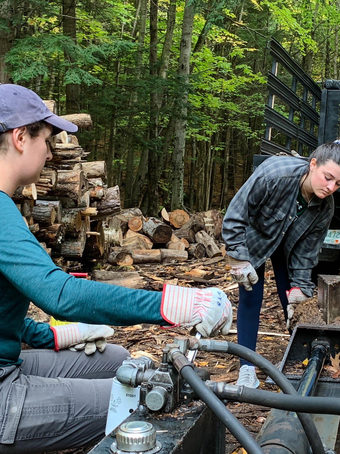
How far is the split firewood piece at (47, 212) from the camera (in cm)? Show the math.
Endpoints: (31, 213), (61, 213)
Actual size ~ 32.6 cm
Apparent size = 61 - 31 = 30 px
Focal length ~ 600 px
Depth = focal length * actual size / apparent size = 600 * 32.6 / 30 = 652.0 cm
